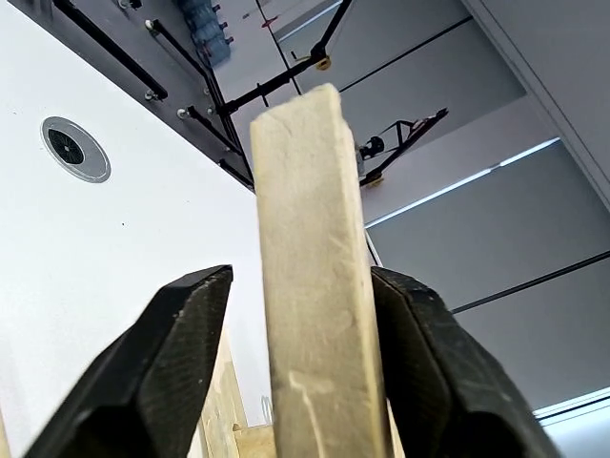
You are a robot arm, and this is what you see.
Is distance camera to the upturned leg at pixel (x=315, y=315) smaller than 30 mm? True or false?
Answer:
False
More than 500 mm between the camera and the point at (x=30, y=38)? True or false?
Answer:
False
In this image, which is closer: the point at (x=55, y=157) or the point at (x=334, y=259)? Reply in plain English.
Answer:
Should be the point at (x=334, y=259).
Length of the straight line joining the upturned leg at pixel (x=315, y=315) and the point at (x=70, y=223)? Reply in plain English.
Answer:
It's about 232 mm.
